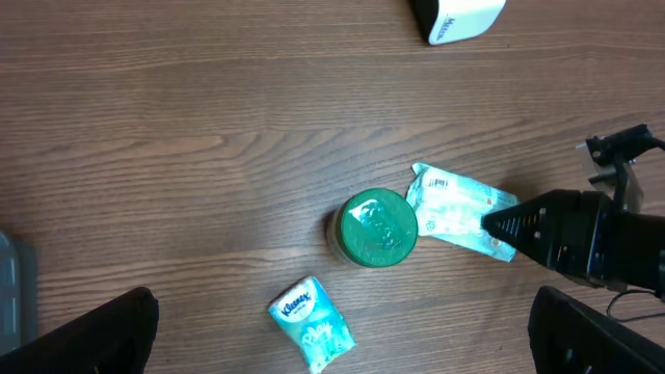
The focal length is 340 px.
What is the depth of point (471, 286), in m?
0.364
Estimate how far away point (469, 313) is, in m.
0.357
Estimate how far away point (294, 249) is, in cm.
34.3
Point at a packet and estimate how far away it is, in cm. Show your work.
Pixel: (306, 315)
Endpoints: (291, 339), (336, 308)
Span in the image = sqrt((336 - 291)^2 + (339 - 308)^2) = 55 px
Real span: about 4.7 cm
Depth = focal length * real span / span in the image = 340 * 4.7 / 55 = 29.1 cm
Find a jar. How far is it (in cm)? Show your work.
Pixel: (372, 226)
Endpoints: (346, 202), (402, 259)
Span in the image = sqrt((402 - 346)^2 + (259 - 202)^2) = 80 px
Real span: about 6.5 cm
Depth = focal length * real span / span in the image = 340 * 6.5 / 80 = 27.6 cm
